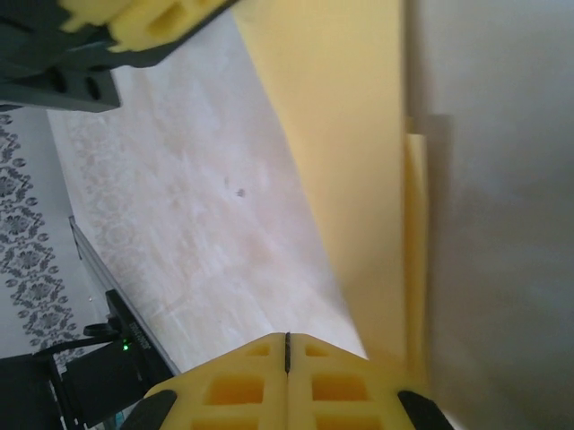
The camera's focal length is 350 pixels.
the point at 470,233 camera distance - 6.8 centimeters
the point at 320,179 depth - 9.3 centimeters
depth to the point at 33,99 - 7.9 centimeters
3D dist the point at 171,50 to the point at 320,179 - 5.1 centimeters
